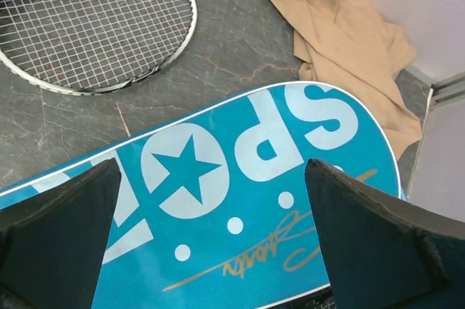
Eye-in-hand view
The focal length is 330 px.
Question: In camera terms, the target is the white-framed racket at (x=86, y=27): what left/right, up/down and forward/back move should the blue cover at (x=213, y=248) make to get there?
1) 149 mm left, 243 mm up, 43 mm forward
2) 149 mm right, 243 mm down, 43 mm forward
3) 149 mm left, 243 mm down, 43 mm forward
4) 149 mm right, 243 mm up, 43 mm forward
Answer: 1) 149 mm left, 243 mm up, 43 mm forward

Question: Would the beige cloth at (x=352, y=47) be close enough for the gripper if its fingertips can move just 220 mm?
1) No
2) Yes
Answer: 1) No

